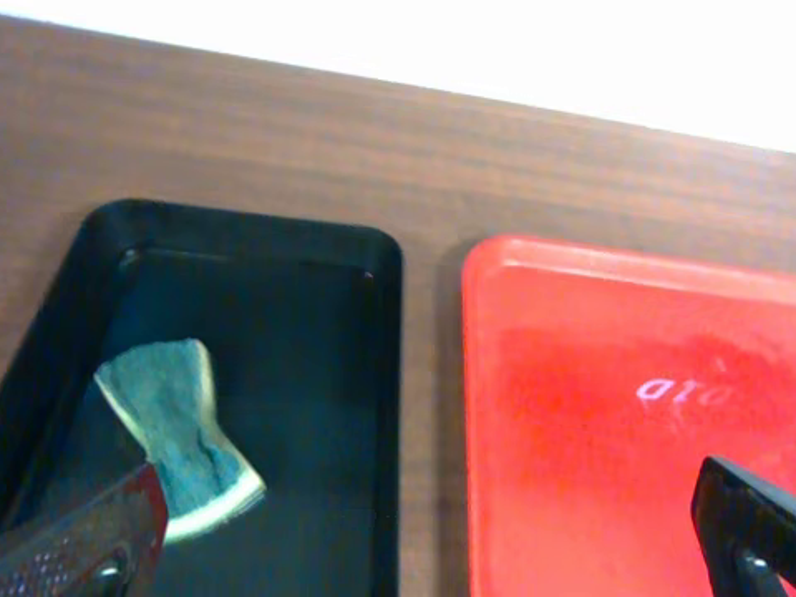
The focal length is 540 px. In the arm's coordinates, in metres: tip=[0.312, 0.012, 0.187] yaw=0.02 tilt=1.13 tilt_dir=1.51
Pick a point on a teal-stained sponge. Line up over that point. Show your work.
Teal-stained sponge: at (174, 438)
Going straight down, the gripper lands: below the picture
Gap right in the picture: about -0.093 m
Gap up in the picture: about 0.072 m
Picture right, in the arm's axes = (cos(yaw), sin(yaw)) = (cos(0.02), sin(0.02)) = (1.000, 0.020)
Picture up, in the arm's axes = (-sin(yaw), cos(yaw)) = (-0.020, 1.000)
Move = gap right * picture right + gap up * picture up = -0.093 * (1.000, 0.020) + 0.072 * (-0.020, 1.000) = (-0.094, 0.070) m
New position = tip + move = (0.312, 0.012) + (-0.094, 0.070) = (0.218, 0.082) m
Length of the move = sqrt((-0.094)^2 + 0.070^2) = 0.117 m
Lined up before the move (within 0.02 m)? 0.117 >= 0.02, so no
